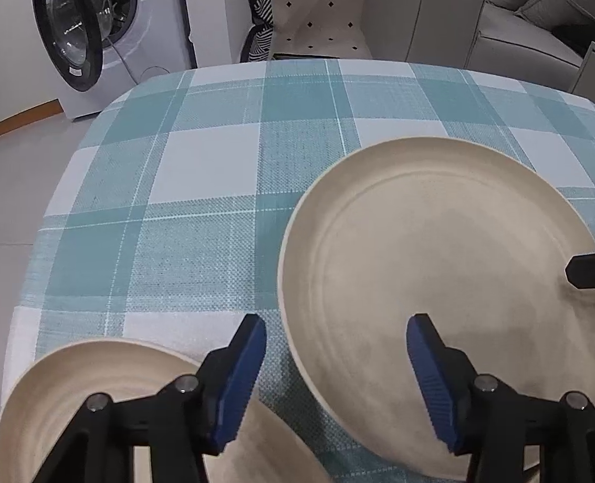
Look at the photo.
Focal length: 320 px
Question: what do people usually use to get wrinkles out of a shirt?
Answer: an iron

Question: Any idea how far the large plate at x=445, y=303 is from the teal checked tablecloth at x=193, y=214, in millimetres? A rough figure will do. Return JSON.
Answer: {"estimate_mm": 158}

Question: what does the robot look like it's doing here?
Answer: handling plates on a table

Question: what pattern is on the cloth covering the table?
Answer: teal and white checks

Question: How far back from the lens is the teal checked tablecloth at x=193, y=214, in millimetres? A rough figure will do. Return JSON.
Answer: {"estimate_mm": 197}

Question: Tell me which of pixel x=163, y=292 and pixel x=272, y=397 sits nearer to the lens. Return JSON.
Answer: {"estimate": "pixel x=272, y=397"}

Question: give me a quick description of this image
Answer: A gripper's two dark fingers with blue pads reach over beige plates on a checked cloth, with a front-loading washing machine and a sofa in the background.

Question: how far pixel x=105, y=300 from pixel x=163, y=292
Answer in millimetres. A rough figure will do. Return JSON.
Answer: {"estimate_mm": 40}

